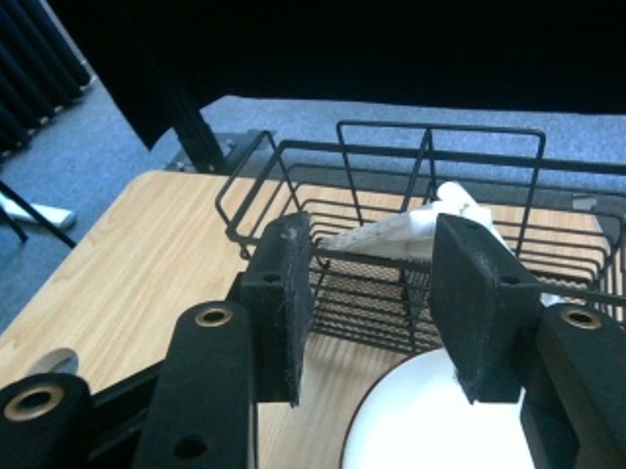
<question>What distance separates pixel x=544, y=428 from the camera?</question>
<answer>about 6.6 cm</answer>
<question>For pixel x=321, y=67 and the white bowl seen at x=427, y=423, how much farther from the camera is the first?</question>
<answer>about 102.5 cm</answer>
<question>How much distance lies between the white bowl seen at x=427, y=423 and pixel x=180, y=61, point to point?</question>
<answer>about 137.4 cm</answer>
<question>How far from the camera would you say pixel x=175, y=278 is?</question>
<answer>about 40.4 cm</answer>
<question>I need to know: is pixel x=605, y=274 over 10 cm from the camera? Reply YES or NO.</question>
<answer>YES</answer>
